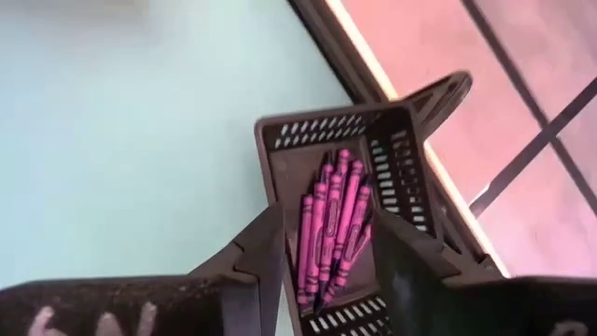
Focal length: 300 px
**Question:** Along the horizontal axis, is the slim pink crayon at pixel <357, 164> right of the end effector?
**Answer:** yes

**Question:** From the slim pink crayon at pixel <357, 164> to the purple crayon at pixel <313, 253>: what is the 3D move in camera-relative left/right, up/down and forward/back?
**Answer:** 0.035 m left, then 0.065 m down, then 0.018 m back

